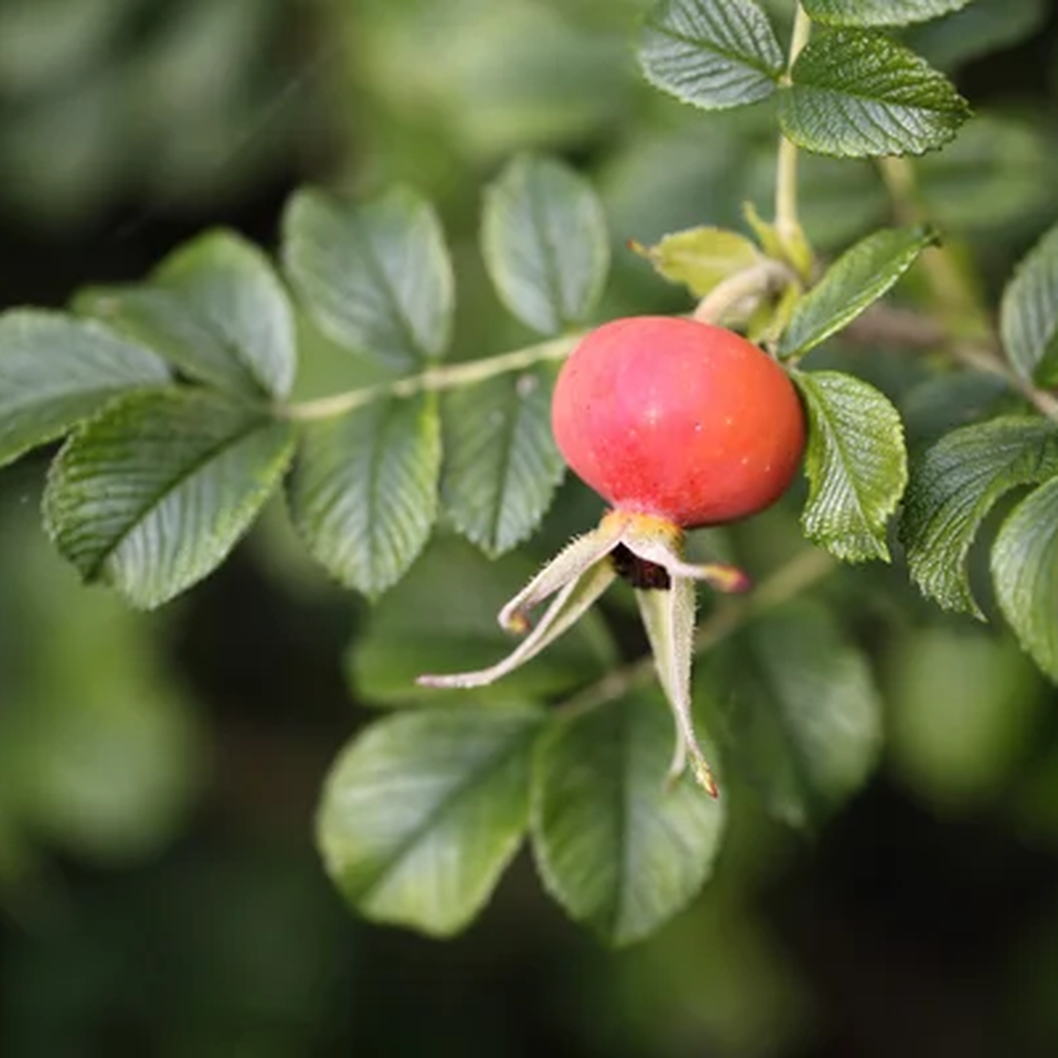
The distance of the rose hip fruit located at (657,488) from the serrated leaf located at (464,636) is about 68 mm.
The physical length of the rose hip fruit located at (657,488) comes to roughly 42 mm.
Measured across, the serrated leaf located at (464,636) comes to 18 mm.
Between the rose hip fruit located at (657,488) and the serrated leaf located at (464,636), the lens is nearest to the rose hip fruit.
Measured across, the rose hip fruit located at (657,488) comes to 20 mm.
